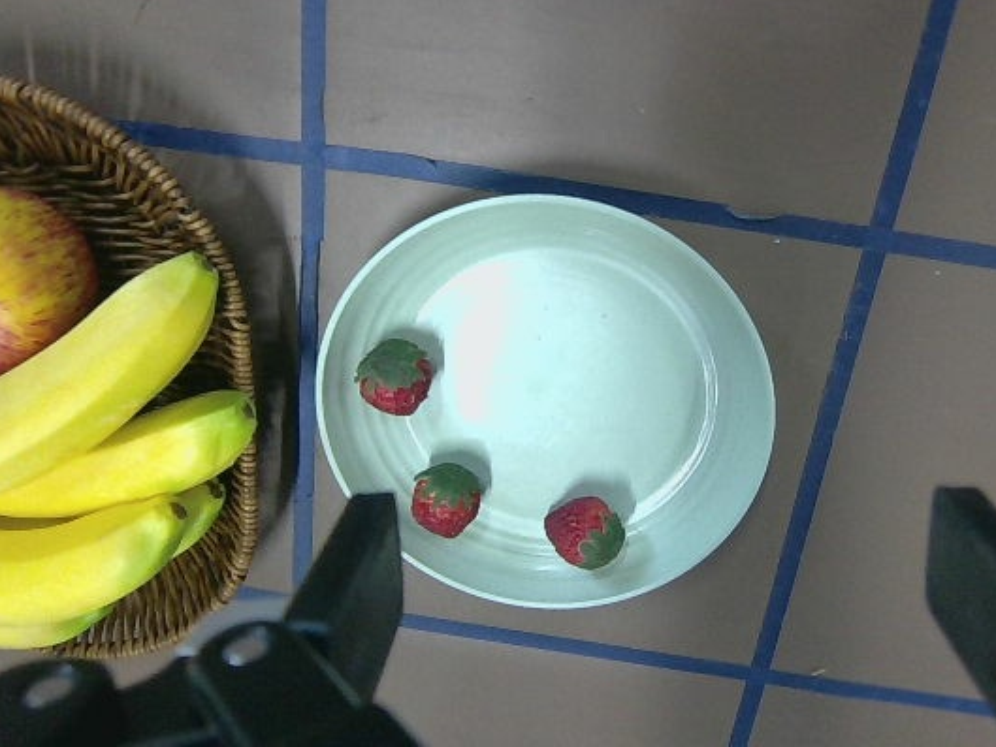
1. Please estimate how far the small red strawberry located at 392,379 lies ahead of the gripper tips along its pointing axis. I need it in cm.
20.2
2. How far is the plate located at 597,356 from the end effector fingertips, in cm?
22.5
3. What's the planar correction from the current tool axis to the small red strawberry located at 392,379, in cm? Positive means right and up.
(-10.2, -4.0)
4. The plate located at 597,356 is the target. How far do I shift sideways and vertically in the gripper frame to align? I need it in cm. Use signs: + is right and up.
(-1.7, -3.5)
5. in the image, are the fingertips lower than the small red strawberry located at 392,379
yes
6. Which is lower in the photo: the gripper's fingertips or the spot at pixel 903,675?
the spot at pixel 903,675
